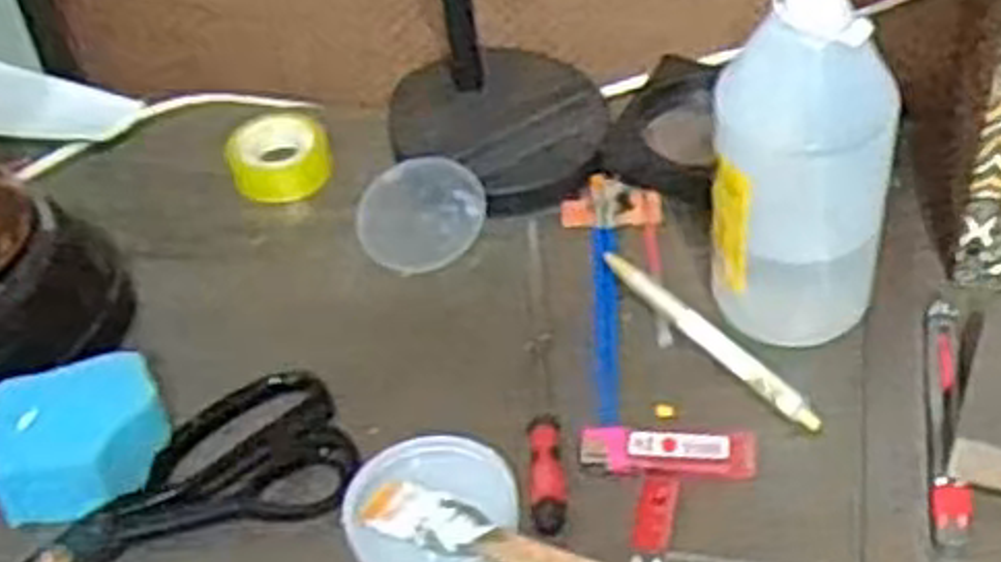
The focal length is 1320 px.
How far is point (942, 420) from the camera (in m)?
0.584
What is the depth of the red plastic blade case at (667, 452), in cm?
57.5
